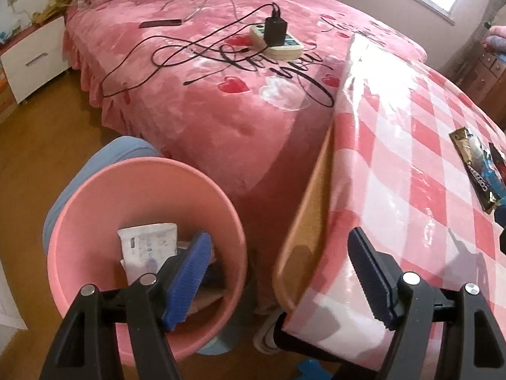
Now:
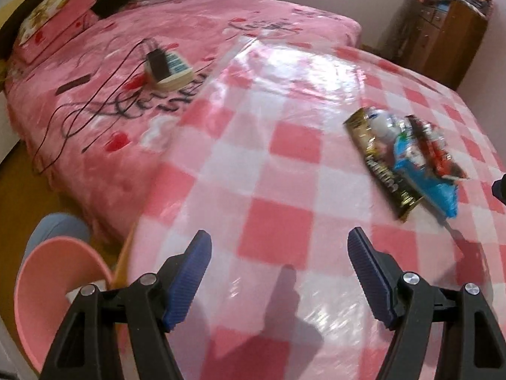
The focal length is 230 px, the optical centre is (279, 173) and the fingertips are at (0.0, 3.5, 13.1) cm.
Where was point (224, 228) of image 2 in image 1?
[399, 181]
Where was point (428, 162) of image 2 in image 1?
[503, 178]
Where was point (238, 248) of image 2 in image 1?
[409, 199]
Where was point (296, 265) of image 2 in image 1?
[443, 222]
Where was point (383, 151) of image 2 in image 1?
[475, 162]
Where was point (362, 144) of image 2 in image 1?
[463, 152]
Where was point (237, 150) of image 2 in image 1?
[393, 127]
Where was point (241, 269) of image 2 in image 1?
[414, 215]
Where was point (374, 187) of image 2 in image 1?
[471, 185]
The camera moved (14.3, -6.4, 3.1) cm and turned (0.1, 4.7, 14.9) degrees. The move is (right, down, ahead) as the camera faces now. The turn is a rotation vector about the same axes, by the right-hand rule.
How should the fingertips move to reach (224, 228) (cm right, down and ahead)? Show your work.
Match in image 1: (399, 181)
Lens distortion: too large to triangulate
Estimated depth ≈ 18.0 cm
Right of the camera = (x - centre x) × depth / focal length = (224 - 279) × 18.0 / 230 = -4.3 cm
Down from the camera = (y - centre y) × depth / focal length = (228 - 173) × 18.0 / 230 = 4.3 cm
Offset = (right, down, depth) - fingertips = (-4.3, 4.3, 18.0) - (0.0, 3.5, 13.1) = (-4.3, 0.8, 4.9) cm
Would the fingertips close on that exact spot? no
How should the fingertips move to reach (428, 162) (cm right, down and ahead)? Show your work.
Match in image 1: (503, 178)
Lens distortion: too large to triangulate
Estimated depth ≈ 21.4 cm
Right of the camera ≈ 16.4 cm
Down from the camera ≈ -1.3 cm
Offset = (right, down, depth) - fingertips = (16.4, -1.3, 21.4) - (0.0, 3.5, 13.1) = (16.4, -4.8, 8.3) cm
Would the fingertips close on that exact spot? no
